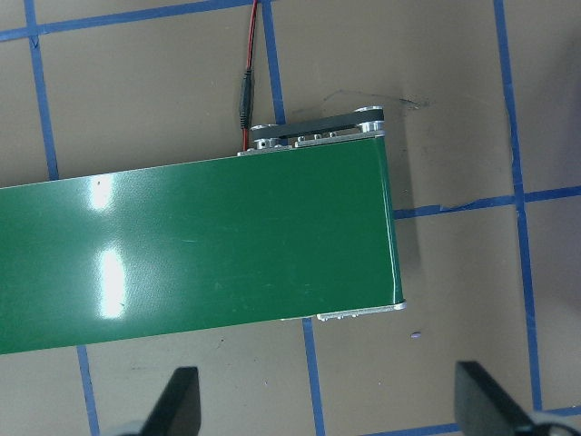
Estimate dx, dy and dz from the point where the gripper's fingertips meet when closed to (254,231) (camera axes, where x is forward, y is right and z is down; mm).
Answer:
(214, -48, -46)

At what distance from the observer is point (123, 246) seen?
0.375 meters

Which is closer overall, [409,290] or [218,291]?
[218,291]

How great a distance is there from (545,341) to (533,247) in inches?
4.08

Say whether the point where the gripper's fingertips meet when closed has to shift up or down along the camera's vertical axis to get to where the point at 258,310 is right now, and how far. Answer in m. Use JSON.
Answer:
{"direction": "down", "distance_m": 0.025}

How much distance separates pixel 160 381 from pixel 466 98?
1.436ft

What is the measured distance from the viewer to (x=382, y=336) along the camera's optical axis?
447mm

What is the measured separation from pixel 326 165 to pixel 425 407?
287 mm

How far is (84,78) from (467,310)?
1.527ft

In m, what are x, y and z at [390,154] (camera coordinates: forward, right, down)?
(0.435, 0.098, -0.063)

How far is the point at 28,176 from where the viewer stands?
435 mm

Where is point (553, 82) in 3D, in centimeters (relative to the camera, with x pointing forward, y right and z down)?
(43.0, 26.5, -13.7)

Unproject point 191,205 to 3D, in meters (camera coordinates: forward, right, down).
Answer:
(0.373, -0.093, -0.009)

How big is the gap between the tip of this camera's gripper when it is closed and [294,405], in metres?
0.326

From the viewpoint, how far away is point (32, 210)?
14.63 inches

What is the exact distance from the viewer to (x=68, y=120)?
0.431m

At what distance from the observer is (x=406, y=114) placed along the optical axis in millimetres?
432

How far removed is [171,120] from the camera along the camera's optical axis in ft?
1.416

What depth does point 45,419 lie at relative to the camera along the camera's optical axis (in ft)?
1.481

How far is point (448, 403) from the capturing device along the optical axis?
0.452 m

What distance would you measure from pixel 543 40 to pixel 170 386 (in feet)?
1.568

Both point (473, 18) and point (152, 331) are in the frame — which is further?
point (473, 18)

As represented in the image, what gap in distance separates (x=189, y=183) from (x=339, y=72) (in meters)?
0.191

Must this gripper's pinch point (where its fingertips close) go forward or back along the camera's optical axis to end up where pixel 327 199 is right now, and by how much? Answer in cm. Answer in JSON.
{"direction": "forward", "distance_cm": 21.2}

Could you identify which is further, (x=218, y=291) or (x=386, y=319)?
(x=386, y=319)
